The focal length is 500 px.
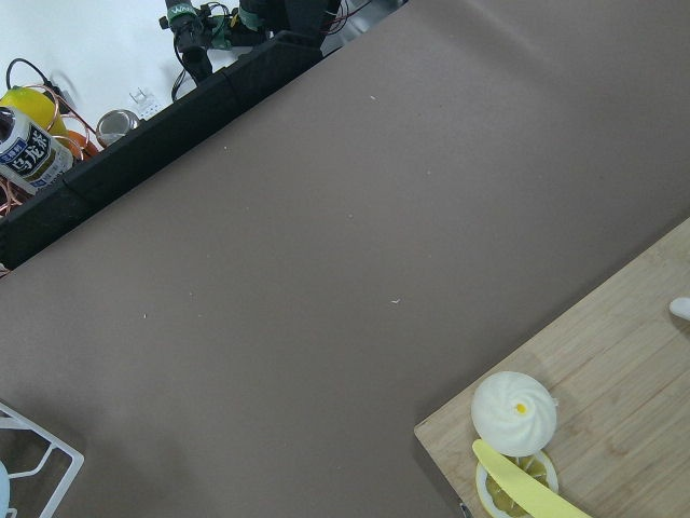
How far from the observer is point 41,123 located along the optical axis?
21.07 inches

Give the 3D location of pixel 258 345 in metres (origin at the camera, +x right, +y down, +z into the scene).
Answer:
(-0.077, 0.074, 0.440)

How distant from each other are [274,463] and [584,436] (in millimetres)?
238

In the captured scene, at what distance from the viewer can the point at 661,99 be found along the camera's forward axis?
0.472 meters

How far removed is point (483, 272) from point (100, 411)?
0.355 metres

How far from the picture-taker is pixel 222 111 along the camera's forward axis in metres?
0.514

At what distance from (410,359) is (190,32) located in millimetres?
469

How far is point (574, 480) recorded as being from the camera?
1.176 ft

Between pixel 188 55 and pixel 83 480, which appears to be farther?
pixel 188 55

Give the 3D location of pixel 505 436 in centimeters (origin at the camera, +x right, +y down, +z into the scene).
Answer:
(11.0, 12.0, 34.6)

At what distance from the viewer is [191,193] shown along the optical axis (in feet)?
1.653

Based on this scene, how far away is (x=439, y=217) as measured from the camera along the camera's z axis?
1.509 feet

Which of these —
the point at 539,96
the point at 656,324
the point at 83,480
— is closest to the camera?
the point at 656,324

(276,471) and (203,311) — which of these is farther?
(203,311)

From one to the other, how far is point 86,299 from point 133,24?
46.3cm

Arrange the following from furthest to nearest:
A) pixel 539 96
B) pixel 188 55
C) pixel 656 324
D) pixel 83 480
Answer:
1. pixel 188 55
2. pixel 539 96
3. pixel 83 480
4. pixel 656 324

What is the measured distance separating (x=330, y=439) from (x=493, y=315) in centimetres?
16.9

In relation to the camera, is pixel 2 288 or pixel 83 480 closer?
pixel 83 480

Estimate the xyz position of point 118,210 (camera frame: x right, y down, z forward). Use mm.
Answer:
(-230, -52, 508)

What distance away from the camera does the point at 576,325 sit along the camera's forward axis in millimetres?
397

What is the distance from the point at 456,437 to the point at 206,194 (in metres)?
0.323

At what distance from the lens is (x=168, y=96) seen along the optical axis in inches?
26.48

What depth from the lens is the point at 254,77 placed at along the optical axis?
1.663ft
